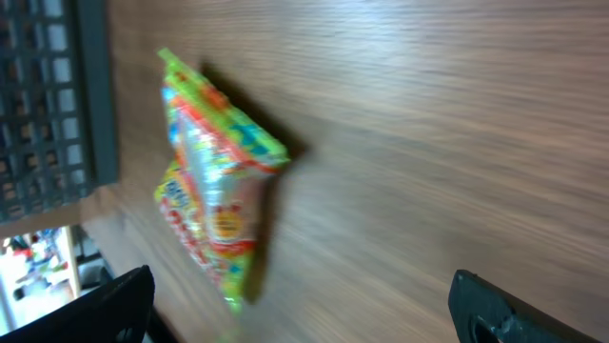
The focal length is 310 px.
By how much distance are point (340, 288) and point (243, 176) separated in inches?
3.60

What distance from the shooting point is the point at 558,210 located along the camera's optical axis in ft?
0.357

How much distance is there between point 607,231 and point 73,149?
50.7 cm

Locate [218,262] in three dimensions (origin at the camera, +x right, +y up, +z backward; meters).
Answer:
(-0.063, -0.070, -0.234)

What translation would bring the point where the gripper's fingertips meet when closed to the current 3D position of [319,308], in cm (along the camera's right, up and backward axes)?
(1.2, -5.7, -11.1)

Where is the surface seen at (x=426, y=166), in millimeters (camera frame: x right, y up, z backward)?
(57, 2, -139)

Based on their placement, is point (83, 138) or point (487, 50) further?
point (83, 138)

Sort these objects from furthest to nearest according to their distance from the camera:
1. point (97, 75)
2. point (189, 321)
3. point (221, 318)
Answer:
point (97, 75) → point (189, 321) → point (221, 318)

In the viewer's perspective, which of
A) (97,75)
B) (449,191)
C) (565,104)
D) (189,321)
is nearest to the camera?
(565,104)

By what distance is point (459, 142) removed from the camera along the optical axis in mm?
128

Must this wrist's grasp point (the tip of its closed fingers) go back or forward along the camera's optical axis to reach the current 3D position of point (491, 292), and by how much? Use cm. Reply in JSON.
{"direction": "back", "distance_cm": 1.9}

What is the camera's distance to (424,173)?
0.459ft

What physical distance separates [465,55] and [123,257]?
23.60 inches

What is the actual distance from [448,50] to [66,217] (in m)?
0.888

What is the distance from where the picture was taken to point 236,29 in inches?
8.39

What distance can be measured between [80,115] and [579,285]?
49.6 centimetres

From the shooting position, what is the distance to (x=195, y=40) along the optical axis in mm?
251

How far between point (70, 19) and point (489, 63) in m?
0.440

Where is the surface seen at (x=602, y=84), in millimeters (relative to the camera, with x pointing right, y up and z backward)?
(94, 27, -96)

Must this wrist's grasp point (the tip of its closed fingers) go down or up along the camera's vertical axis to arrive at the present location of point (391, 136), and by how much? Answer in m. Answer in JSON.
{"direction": "up", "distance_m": 0.051}

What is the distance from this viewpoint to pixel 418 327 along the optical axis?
0.157 m

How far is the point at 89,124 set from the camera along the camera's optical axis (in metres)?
0.411

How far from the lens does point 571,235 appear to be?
4.23 inches

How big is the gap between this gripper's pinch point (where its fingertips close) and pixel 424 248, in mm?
78

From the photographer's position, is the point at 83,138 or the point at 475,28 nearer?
the point at 475,28

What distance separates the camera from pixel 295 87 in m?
0.185

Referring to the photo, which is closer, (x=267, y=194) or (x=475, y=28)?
(x=475, y=28)
